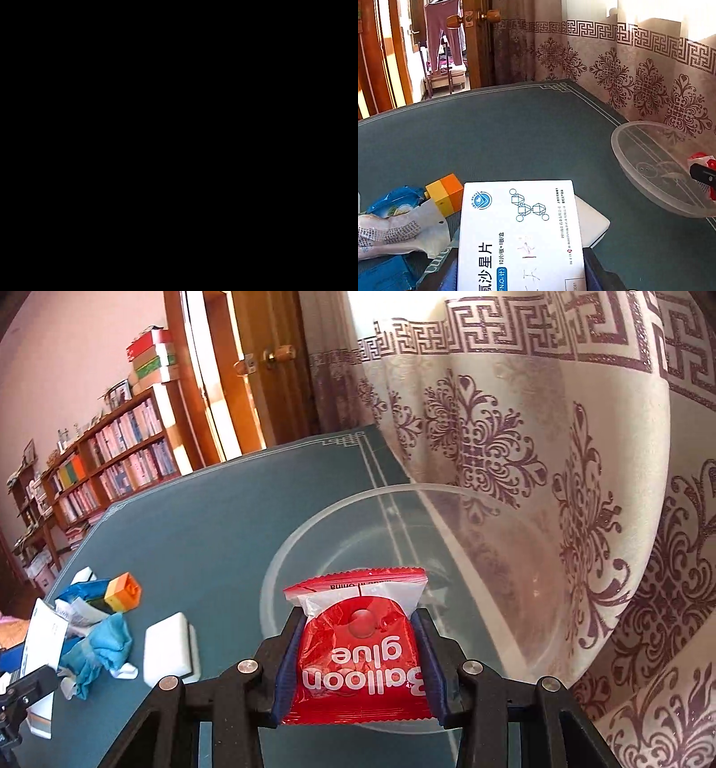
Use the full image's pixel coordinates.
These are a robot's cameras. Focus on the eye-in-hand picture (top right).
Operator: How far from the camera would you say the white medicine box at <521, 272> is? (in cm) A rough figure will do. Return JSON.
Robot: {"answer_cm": 9}
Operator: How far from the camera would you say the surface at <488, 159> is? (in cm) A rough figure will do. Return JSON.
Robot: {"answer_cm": 33}
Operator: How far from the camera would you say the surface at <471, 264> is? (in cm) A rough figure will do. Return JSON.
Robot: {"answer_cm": 9}
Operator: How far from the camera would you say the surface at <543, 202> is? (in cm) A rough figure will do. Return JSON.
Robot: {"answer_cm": 11}
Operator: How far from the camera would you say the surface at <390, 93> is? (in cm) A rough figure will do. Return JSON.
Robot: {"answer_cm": 124}
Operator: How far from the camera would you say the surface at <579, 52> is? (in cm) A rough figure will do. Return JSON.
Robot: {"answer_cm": 59}
